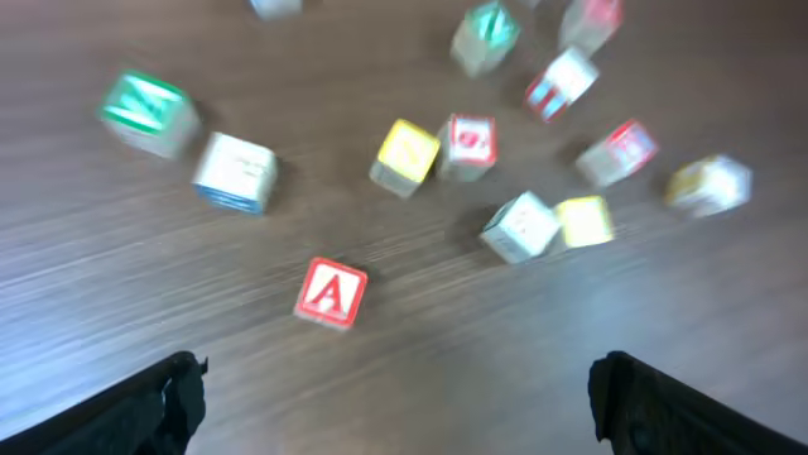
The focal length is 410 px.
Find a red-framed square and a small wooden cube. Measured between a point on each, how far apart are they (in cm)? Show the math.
Red-framed square: pixel (318, 316), depth ≈ 23.6 cm
Small wooden cube: pixel (236, 172), depth ≈ 24.5 cm
Offset across the image ≈ 9.9 cm
Depth offset = 24.5 − 23.6 = 0.9 cm
Distance = √(offset across the image² + depth offset²) = √(9.9² + 0.9²) = 9.9 cm
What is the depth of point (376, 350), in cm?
26.4
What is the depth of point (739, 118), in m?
0.426
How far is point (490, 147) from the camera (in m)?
0.293
